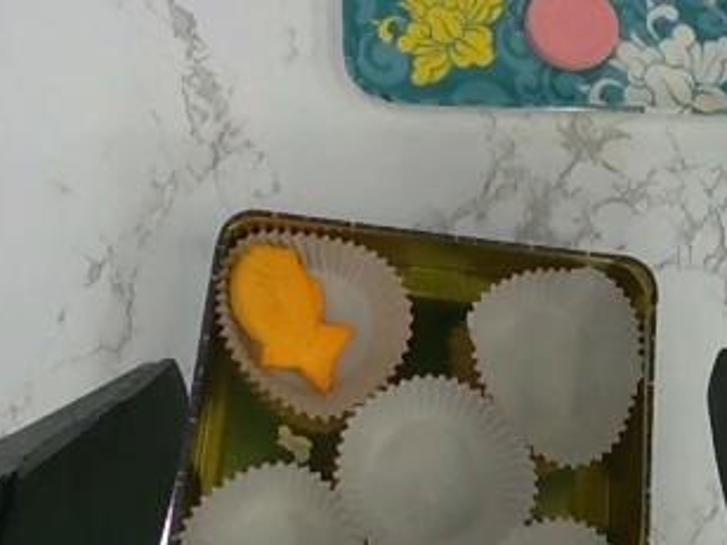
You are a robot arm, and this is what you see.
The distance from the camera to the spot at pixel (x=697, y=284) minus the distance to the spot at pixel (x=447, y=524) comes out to 2.6 inches.
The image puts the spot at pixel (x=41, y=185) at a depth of 15.9 inches.
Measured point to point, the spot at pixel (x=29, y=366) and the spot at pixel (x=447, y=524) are 7.0 inches apart.
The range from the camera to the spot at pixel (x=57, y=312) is 15.3 inches.
